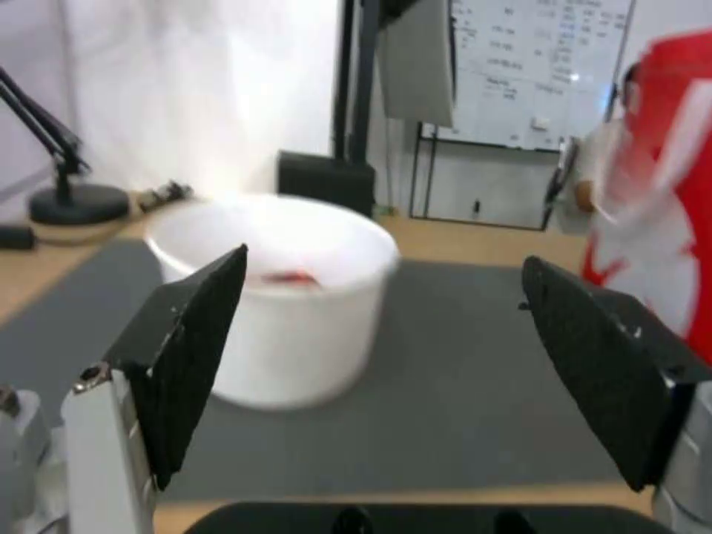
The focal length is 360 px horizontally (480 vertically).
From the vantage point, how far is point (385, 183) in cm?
312.0

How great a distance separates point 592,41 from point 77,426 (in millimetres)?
3746

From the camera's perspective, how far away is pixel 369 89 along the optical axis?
927 mm

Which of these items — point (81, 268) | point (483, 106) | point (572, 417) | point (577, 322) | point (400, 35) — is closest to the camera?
point (577, 322)

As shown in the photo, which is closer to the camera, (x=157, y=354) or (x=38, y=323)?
(x=157, y=354)

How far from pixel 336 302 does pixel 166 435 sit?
0.633ft

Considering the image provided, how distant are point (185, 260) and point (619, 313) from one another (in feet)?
1.166

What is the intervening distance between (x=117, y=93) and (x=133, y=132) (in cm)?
6.2

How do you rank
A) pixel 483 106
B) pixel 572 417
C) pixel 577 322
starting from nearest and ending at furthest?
pixel 577 322 → pixel 572 417 → pixel 483 106

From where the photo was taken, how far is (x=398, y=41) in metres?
1.875

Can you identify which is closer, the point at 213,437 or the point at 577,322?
the point at 577,322

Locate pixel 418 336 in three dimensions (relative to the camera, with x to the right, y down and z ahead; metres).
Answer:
(0.075, 0.061, 0.429)

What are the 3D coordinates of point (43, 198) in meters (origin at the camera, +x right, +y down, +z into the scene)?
(-0.511, -0.085, 0.583)

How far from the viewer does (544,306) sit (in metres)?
0.113

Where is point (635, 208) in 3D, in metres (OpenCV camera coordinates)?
(0.334, -0.053, 0.427)

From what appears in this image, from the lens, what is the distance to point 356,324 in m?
0.301

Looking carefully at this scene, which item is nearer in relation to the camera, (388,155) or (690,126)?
(690,126)

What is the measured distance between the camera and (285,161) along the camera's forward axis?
0.701m

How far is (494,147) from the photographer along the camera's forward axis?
9.982 ft

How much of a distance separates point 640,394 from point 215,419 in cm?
27.8

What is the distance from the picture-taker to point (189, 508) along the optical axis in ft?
0.744

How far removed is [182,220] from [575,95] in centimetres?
351.1

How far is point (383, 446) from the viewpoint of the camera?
287 mm
